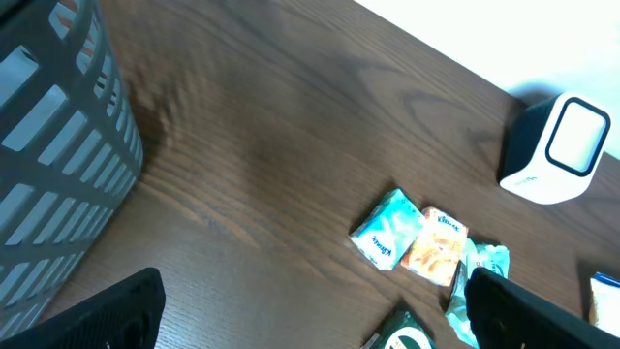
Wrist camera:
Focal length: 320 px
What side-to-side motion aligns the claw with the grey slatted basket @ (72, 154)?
Estimate: 12.7 cm to the left.

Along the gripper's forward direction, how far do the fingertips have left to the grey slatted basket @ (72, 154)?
Looks like 8.3 cm.

